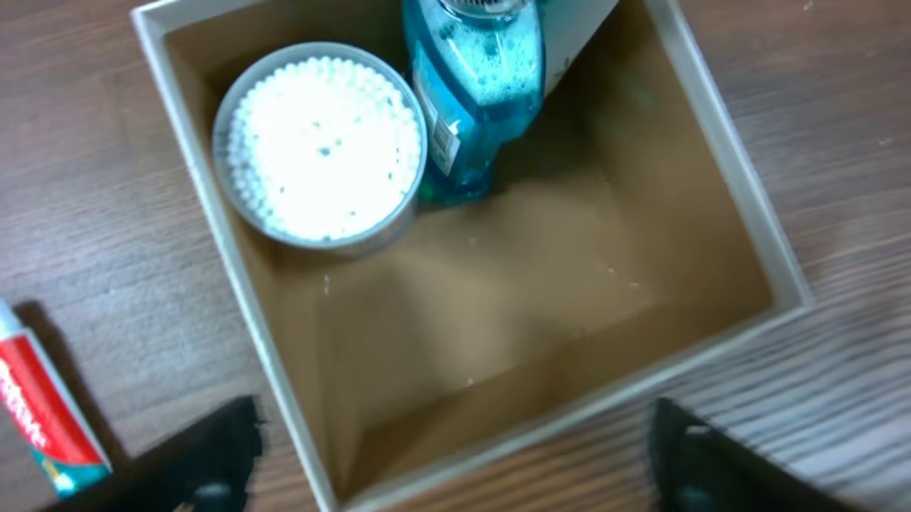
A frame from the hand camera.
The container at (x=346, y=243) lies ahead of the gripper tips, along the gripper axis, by 3.5 inches.
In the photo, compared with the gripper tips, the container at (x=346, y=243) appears higher.
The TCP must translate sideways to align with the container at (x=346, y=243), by 1.6 inches left.
